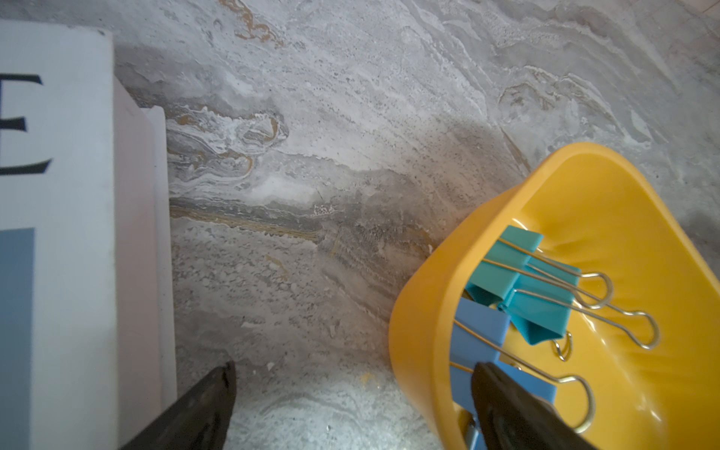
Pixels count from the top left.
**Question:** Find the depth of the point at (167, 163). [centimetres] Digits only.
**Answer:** 12.4

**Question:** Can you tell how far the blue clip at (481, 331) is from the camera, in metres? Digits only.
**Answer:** 0.128

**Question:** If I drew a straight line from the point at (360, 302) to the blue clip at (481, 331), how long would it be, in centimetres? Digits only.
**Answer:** 6.3

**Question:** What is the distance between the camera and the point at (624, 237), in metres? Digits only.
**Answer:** 0.136

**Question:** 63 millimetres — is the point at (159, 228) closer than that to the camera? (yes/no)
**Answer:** No

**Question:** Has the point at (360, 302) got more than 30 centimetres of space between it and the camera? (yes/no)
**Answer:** No

